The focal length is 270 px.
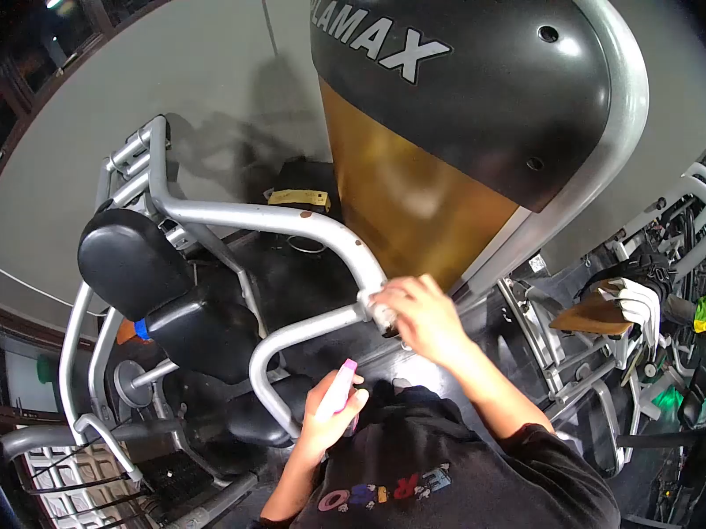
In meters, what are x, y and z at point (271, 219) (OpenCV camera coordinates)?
(-0.149, -0.083, 0.479)

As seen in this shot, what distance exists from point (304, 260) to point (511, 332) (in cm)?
132.8

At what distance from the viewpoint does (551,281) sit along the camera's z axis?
4.874ft

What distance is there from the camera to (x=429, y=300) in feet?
1.14

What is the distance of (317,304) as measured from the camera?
1.62m

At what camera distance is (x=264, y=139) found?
3.627ft

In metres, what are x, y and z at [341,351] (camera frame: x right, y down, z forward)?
(-0.059, 0.448, 1.354)

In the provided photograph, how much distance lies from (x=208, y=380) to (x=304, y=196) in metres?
1.20

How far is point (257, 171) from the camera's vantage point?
1247 mm

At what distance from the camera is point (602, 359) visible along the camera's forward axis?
3.721ft

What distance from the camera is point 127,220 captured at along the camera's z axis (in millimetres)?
447

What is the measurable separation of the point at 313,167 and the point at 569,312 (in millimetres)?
1293

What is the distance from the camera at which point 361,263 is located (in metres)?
0.45

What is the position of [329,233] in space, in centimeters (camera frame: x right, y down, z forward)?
(-4.0, -5.4, 46.3)

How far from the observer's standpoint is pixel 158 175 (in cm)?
52.1

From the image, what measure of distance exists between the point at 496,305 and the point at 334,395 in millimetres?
1412
